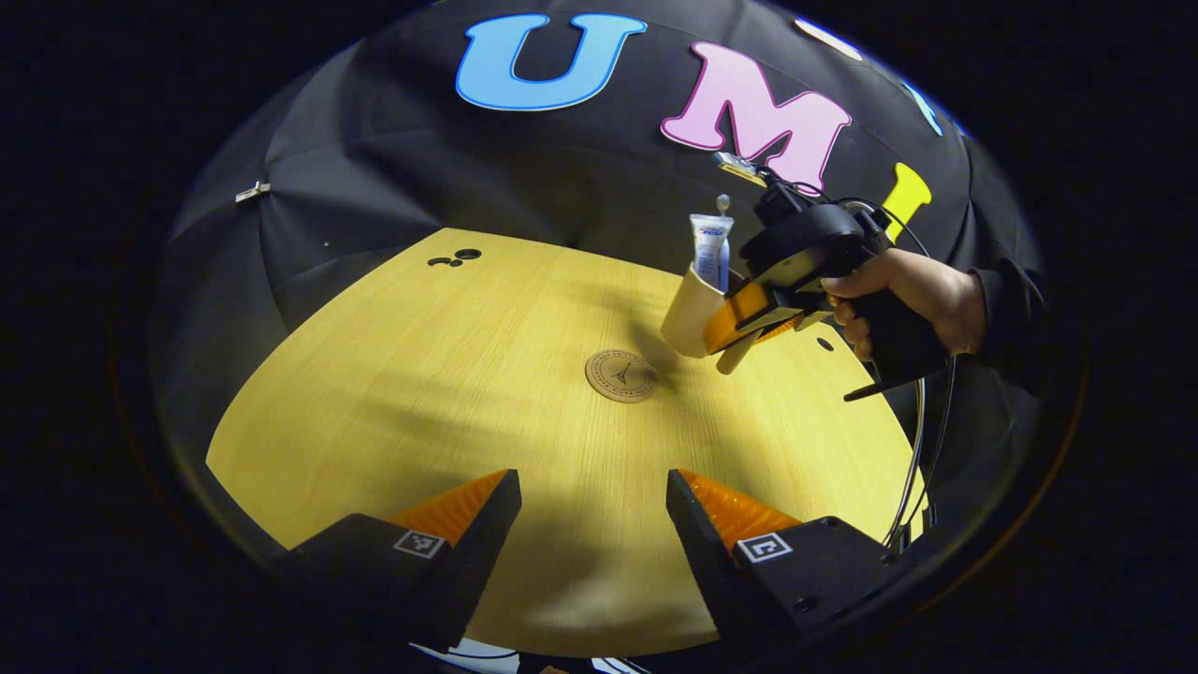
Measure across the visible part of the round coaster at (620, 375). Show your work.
True size ≈ 9.2 cm
Edge pixels: (585, 367), (655, 385)
Size in the image = √((655 − 585)² + (385 − 367)²) = 72 px
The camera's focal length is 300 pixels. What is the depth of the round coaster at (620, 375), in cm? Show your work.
Depth = focal length × true size / size in the image = 300 × 9.2 / 72 = 38.3 cm
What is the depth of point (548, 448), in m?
0.265
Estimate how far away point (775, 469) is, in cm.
29.7
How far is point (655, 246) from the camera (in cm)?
60.0
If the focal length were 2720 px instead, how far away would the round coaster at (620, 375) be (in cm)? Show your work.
Depth = focal length × true size / size in the image = 2720 × 9.2 / 72 = 347.6 cm
